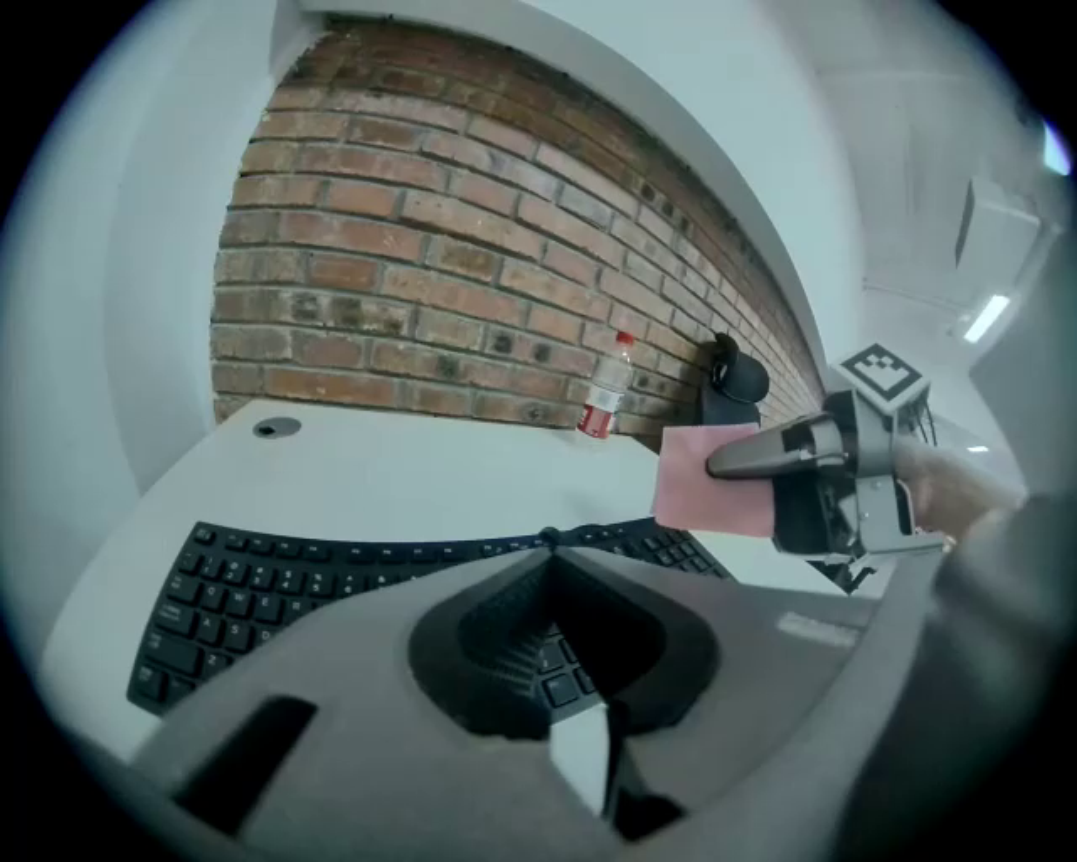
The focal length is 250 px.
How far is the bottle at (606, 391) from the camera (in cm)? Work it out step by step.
Real span ≈ 19.0 cm
Edges: (590, 434), (629, 334)
Span in the image = sqrt((629 - 590)^2 + (434 - 334)^2) = 107 px
Distance from the camera = focal length * real span / span in the image = 250 * 19.0 / 107 = 44.4 cm
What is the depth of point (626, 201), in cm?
40.5
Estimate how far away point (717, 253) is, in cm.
55.4
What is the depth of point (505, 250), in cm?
36.8
